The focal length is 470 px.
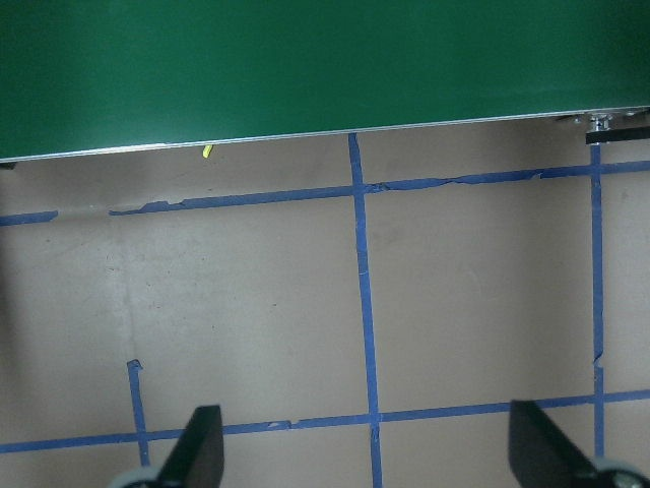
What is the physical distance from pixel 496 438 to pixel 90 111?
1.651 ft

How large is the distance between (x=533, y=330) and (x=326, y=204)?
9.92 inches

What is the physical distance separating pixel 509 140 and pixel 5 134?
454 mm

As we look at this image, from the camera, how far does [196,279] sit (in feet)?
1.57

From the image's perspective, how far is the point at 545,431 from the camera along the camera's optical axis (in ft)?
0.41

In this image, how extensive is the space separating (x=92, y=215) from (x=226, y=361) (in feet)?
0.66

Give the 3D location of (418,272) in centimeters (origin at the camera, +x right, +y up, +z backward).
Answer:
(9.2, -3.0, -48.1)

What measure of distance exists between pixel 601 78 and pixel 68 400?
59.3 cm

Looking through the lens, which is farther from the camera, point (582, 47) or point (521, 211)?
point (521, 211)

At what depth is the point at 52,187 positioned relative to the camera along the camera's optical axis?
0.47 m

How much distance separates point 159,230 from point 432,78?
0.30 m

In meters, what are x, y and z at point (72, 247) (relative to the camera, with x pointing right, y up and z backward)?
(-0.260, -0.004, -0.475)

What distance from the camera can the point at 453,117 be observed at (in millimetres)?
387

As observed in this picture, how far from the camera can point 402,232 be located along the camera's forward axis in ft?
1.56

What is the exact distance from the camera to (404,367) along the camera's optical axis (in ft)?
1.61

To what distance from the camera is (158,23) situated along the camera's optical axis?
37.9 centimetres

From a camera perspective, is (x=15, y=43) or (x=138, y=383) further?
(x=138, y=383)

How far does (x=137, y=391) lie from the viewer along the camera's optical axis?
0.49 meters

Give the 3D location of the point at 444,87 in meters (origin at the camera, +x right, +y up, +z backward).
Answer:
(0.094, 0.127, -0.385)

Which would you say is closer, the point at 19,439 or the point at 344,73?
the point at 344,73

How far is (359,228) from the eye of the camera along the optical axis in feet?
1.56
